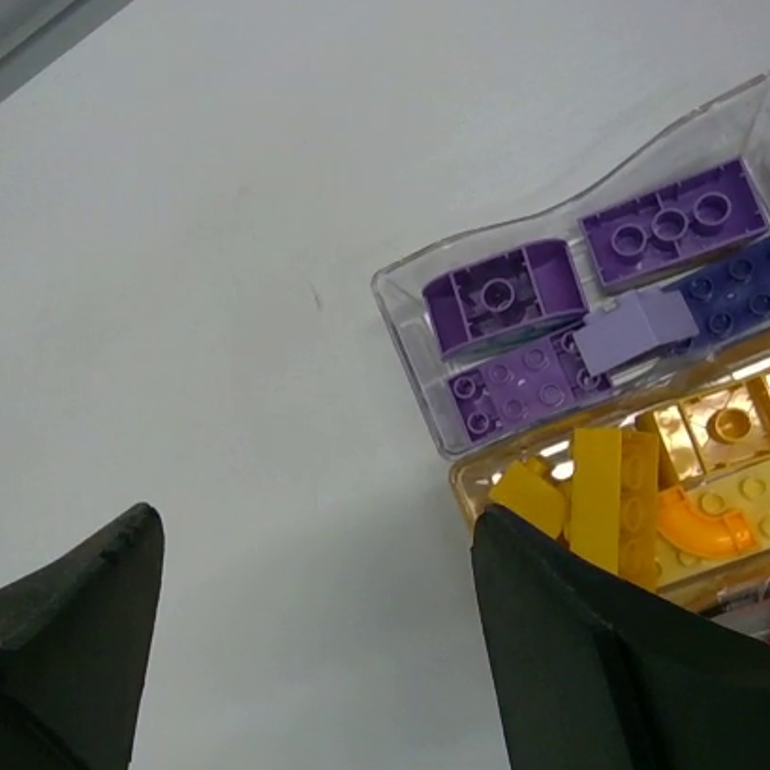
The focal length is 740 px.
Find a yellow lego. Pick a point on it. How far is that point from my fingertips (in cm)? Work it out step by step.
Where the fingertips would meet: at (316, 523), depth ≈ 14.9 cm
Yellow lego: at (524, 487), depth ≈ 29.1 cm
Forward = object depth − fingertip depth = 29.1 − 14.9 = 14.2 cm
Right of the fingertips ≈ 8.0 cm
Down from the fingertips ≈ 0.8 cm
Total distance = √(forward² + right² + down²) = √(14.2² + 8.0² + 0.8²) = 16.3 cm
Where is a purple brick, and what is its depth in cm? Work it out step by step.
Location: (645, 322)
Opposite edges: (577, 349), (686, 303)
Size in pixels = √((686 − 577)² + (349 − 303)²) = 118 px
Real size ≈ 4.4 cm
Distance = focal length × real size ÷ size in pixels = 740 × 4.4 ÷ 118 = 27.6 cm
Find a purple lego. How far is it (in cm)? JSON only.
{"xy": [652, 233], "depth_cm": 29.5}
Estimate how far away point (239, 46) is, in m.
0.393
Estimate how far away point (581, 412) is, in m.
0.269
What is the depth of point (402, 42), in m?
0.360
